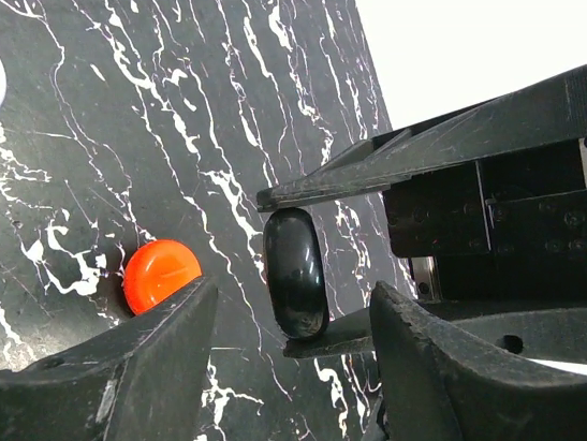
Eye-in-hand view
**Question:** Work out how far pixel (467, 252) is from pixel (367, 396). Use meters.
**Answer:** approx. 0.34 meters

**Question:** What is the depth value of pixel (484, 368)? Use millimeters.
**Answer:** approx. 71 millimeters

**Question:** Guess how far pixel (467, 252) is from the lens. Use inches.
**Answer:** approx. 7 inches

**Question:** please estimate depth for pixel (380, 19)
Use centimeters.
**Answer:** approx. 63 centimeters

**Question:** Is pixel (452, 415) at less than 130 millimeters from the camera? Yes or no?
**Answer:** yes

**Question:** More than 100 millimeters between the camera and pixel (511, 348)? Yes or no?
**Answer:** yes

